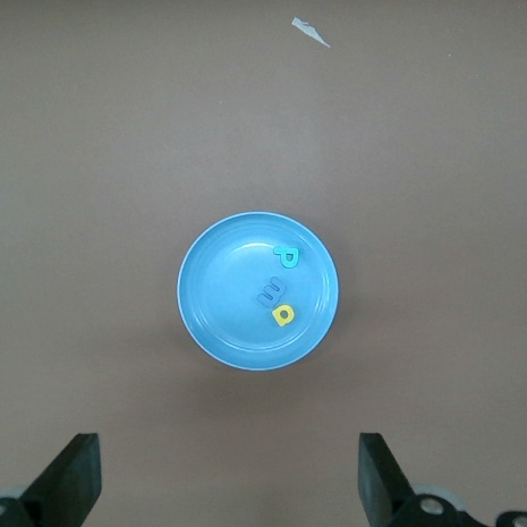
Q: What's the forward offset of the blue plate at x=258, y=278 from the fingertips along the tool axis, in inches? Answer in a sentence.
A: For the fingertips to be even with the blue plate at x=258, y=278, the arm must advance 15.6 in.
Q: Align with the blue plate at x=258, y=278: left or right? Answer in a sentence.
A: For alignment with the blue plate at x=258, y=278, the direction of travel is right.
